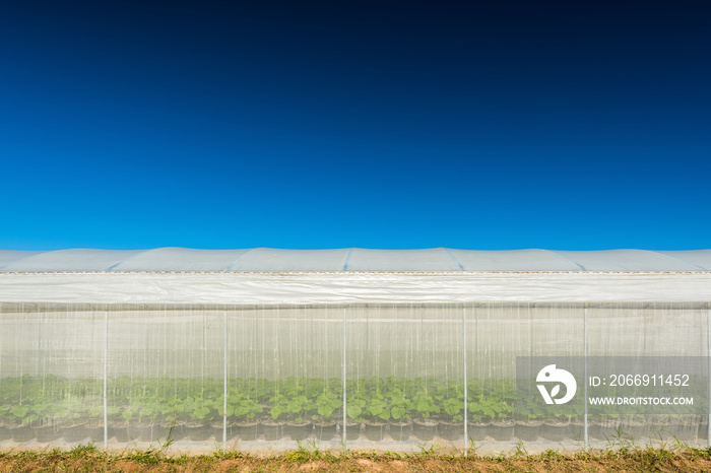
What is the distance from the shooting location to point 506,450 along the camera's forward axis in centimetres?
527

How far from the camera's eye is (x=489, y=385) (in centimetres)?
548

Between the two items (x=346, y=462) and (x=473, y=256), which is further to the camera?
(x=473, y=256)

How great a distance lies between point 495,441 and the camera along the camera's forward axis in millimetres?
5340

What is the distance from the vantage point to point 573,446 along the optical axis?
5.32 meters

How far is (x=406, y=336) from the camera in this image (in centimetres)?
557

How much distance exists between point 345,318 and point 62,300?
349 centimetres

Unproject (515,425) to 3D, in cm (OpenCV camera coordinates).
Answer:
(204, 241, 538)

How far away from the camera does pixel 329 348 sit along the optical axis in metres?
5.55

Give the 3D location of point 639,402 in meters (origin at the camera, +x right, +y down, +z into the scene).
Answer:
(3.63, 2.13, 5.41)

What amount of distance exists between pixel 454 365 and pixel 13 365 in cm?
570

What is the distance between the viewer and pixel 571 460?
16.8 ft

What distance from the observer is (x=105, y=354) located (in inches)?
209

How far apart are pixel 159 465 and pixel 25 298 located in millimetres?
2605

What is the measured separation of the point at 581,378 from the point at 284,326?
392 cm

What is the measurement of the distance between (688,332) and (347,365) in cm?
442

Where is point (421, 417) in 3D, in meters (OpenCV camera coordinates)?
(0.84, 2.32, 5.41)

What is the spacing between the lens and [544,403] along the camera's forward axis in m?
5.44

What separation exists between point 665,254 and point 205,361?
6734 mm
